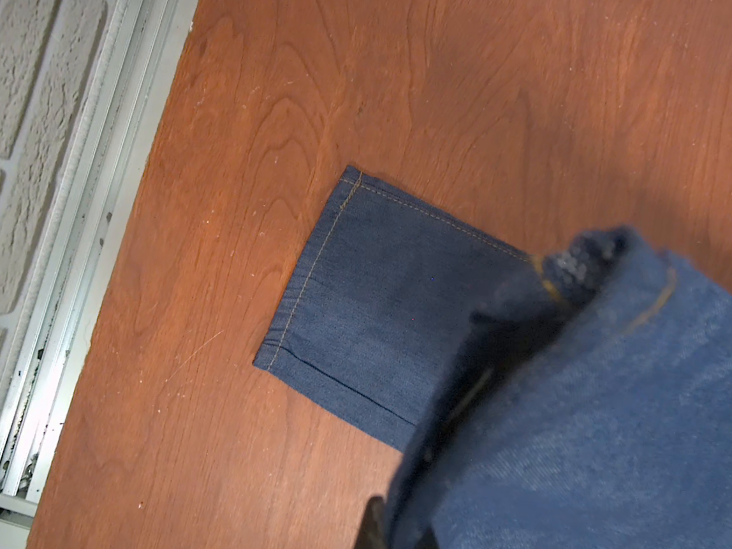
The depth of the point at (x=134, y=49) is 14.8 inches.
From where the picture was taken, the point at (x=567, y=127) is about 13.4 inches away.
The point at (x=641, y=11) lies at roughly 13.4 inches from the camera.
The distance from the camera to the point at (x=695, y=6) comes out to 13.3 inches.
